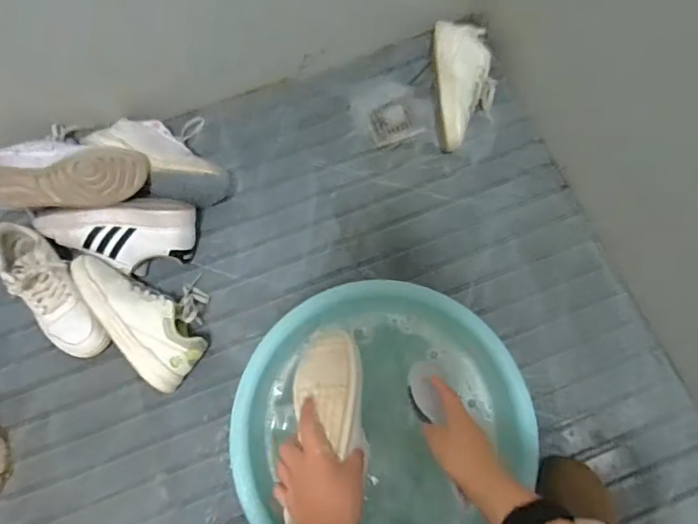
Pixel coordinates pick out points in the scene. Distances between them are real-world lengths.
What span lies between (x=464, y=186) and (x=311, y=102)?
0.328m

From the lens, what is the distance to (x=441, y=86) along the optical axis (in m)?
0.812

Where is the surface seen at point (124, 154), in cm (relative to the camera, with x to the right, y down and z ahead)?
(-34.0, -16.3, 73.1)

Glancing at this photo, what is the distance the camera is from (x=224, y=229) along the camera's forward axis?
841 millimetres

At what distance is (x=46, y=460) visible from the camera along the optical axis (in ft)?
2.408

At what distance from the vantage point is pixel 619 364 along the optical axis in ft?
2.486

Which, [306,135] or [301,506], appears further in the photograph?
[306,135]

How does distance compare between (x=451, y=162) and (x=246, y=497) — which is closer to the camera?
(x=246, y=497)

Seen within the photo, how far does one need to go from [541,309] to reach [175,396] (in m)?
0.590

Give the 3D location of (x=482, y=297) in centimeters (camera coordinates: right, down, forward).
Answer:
(21.6, 5.7, 79.3)

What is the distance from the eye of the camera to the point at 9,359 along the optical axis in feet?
2.521

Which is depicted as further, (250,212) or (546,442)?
(250,212)

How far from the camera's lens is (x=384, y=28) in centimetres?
88.8

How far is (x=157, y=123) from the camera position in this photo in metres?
0.824

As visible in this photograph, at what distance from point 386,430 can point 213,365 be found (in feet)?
0.941

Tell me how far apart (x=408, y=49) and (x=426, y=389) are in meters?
0.628

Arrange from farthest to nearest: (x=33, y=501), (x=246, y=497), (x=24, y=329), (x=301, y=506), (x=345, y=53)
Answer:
(x=345, y=53)
(x=24, y=329)
(x=33, y=501)
(x=246, y=497)
(x=301, y=506)

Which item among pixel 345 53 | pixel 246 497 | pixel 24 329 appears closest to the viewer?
pixel 246 497

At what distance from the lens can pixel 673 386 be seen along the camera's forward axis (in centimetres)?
74.3

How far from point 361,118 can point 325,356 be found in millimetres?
473

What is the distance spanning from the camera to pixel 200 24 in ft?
2.811

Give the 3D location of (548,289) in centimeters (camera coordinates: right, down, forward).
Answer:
(31.9, 4.4, 78.7)

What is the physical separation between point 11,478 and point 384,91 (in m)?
0.876
